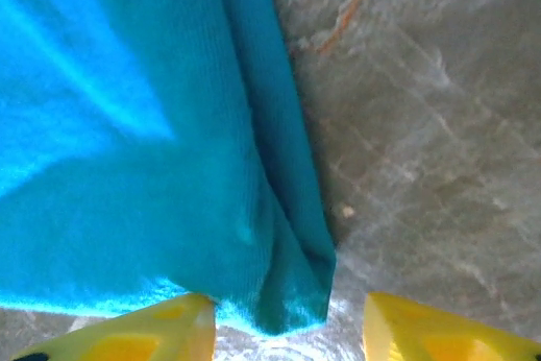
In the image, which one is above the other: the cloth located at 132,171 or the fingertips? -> In the image, the cloth located at 132,171 is above the fingertips.
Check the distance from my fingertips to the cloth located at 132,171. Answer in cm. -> Estimated at 4.8 cm.
